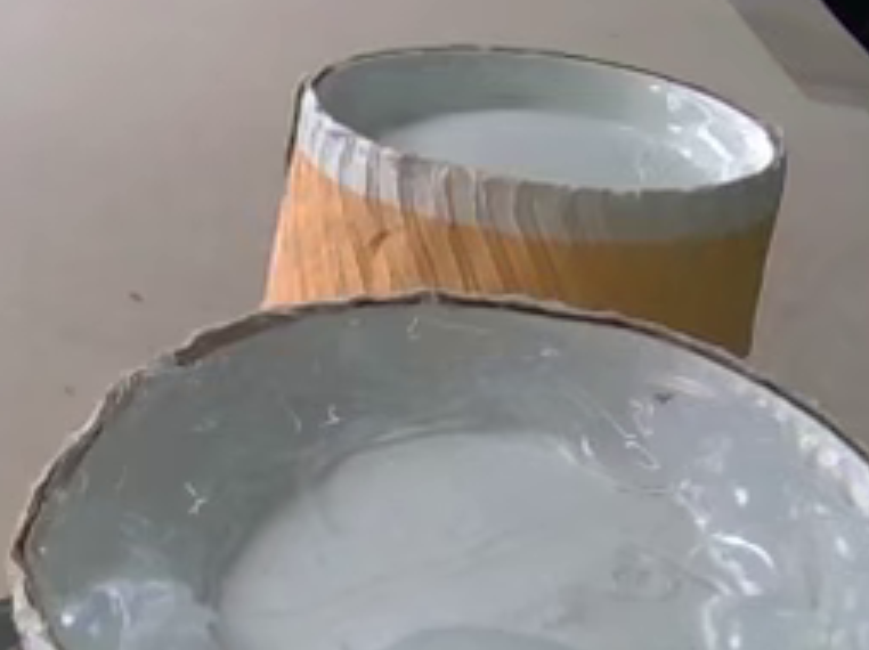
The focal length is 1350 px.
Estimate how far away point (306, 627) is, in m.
0.074
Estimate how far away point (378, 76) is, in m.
0.157
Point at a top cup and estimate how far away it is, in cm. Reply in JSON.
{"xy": [463, 169], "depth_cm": 13.2}
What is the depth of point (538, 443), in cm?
9.0
